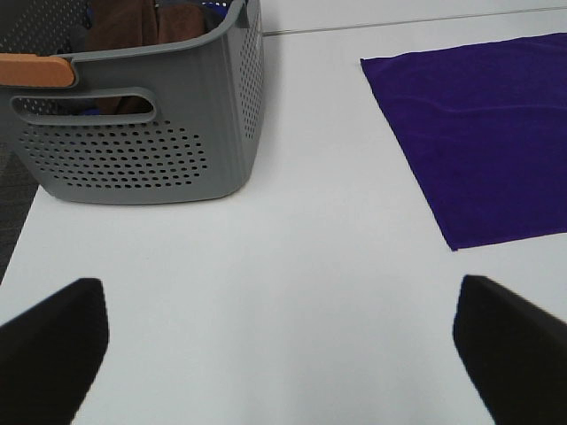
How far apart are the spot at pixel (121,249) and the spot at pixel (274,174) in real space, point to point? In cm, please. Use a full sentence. In the real scene, the spot at pixel (121,249) and the spot at pixel (274,174) are separated by 17.7cm, point to point.
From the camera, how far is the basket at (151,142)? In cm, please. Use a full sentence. From the lens, the basket at (151,142) is about 39.5cm away.
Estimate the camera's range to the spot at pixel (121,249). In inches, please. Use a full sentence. The spot at pixel (121,249) has a depth from the camera of 17.2in.
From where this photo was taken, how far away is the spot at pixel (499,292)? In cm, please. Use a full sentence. The spot at pixel (499,292) sits 10.5cm from the camera.
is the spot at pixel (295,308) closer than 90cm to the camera yep
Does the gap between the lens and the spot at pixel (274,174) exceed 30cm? yep
